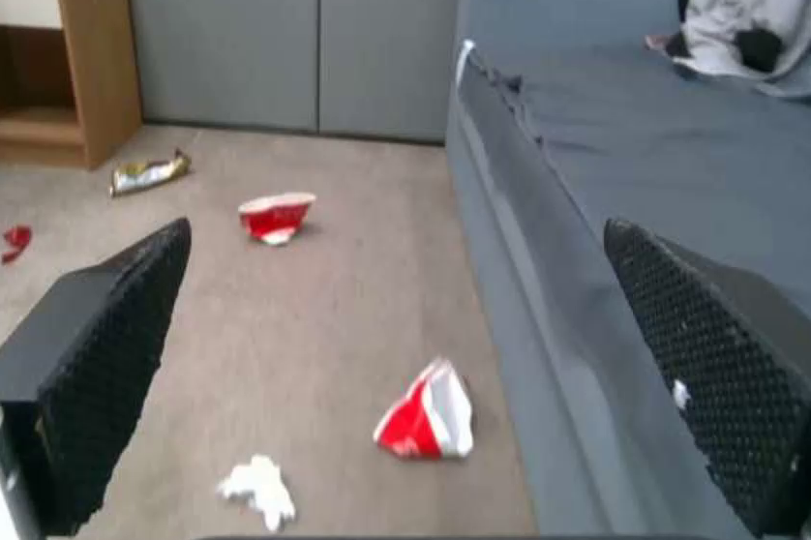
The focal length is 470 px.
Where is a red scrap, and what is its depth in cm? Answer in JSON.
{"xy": [15, 242], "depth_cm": 95.8}
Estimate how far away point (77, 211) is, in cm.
107.2
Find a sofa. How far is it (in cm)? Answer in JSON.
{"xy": [567, 200], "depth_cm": 48.2}
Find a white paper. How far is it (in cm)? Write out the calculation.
Location: (259, 488)
Endpoints: (234, 467), (293, 519)
Size in the image = √((293 − 234)² + (519 − 467)²) = 79 px
Real size ≈ 9.0 cm
Depth = focal length × real size ÷ size in the image = 470 × 9.0 ÷ 79 = 53.5 cm
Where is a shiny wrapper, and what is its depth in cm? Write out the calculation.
Location: (148, 171)
Endpoints: (111, 183), (190, 161)
Size in the image = √((190 − 111)² + (183 − 161)²) = 82 px
Real size ≈ 19.5 cm
Depth = focal length × real size ÷ size in the image = 470 × 19.5 ÷ 82 = 111.8 cm
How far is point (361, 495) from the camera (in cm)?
57.0
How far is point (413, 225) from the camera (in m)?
1.084
